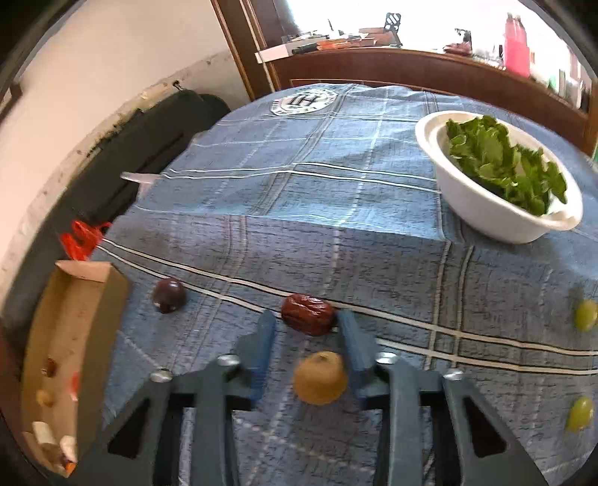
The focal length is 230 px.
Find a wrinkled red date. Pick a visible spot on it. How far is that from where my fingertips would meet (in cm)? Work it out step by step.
Where the fingertips would meet: at (306, 320), depth ≈ 12.9 cm
Wrinkled red date: at (307, 314), depth ≈ 11.9 cm
Ahead = object depth − fingertip depth = 11.9 − 12.9 = -1.0 cm
Right of the fingertips ≈ 0.0 cm
Down from the fingertips ≈ -0.6 cm
Straight-line distance = √(ahead² + right² + down²) = √((-1.0)² + 0.0² + (-0.6)²) = 1.2 cm
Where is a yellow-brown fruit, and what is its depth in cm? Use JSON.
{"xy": [320, 378], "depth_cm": 9.4}
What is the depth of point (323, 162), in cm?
22.2
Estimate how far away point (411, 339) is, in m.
0.108
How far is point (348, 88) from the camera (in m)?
0.343
